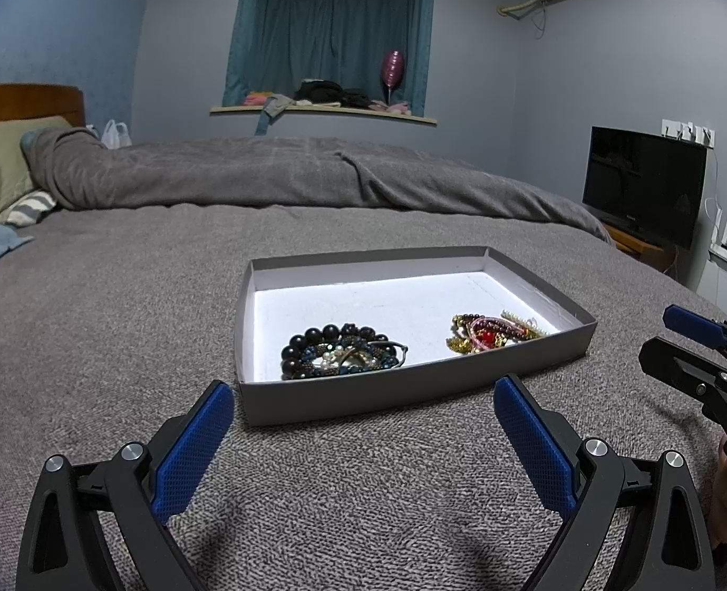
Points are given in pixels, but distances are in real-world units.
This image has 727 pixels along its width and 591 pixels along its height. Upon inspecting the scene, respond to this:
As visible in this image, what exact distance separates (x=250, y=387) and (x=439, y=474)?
110 millimetres

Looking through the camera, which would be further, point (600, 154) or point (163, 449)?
point (600, 154)

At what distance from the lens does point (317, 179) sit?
706 mm

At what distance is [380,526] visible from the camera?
0.121 m

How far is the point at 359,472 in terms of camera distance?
15.0cm

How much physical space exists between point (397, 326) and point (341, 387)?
122 millimetres

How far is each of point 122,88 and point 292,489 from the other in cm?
249.6

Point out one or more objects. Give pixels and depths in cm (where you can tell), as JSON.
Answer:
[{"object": "grey bedspread", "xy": [102, 338], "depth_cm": 22.2}, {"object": "rolled grey duvet", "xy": [286, 174], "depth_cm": 70.0}, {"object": "television", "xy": [645, 185]}, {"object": "shallow grey tray", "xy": [413, 391], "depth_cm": 19.2}]

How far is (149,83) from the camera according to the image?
1561mm

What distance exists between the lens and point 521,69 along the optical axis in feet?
6.293

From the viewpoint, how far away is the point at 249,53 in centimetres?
173.6

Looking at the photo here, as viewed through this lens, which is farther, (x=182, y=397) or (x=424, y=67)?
(x=424, y=67)

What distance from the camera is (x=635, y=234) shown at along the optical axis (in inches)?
41.73

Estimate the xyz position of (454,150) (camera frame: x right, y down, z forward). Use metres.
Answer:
(0.687, -1.100, 2.226)

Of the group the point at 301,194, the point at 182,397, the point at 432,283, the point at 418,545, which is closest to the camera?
the point at 418,545

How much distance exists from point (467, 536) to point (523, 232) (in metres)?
0.665

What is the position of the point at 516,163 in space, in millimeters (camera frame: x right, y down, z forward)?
(1212, -1039, 2224)

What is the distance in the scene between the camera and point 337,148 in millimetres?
1126
